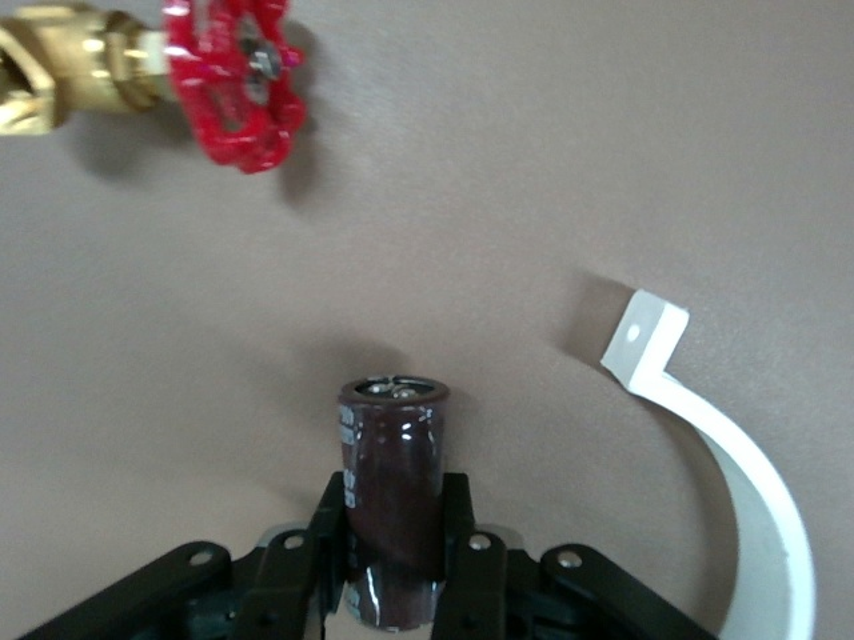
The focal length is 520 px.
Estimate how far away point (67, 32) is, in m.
0.12
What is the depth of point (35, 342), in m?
0.16
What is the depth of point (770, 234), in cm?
15.4
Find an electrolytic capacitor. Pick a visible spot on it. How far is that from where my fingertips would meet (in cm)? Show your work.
Where the fingertips would meet: pixel (398, 521), depth ~ 16.4 cm
Electrolytic capacitor: pixel (390, 495), depth ~ 13.2 cm
Ahead = object depth - fingertip depth = 13.2 - 16.4 = -3.2 cm
Right of the fingertips ~ 0.0 cm
Down from the fingertips ~ -1.9 cm
Total distance = sqrt(ahead**2 + right**2 + down**2) = sqrt((-3.2)**2 + 0.0**2 + (-1.9)**2) = 3.7 cm
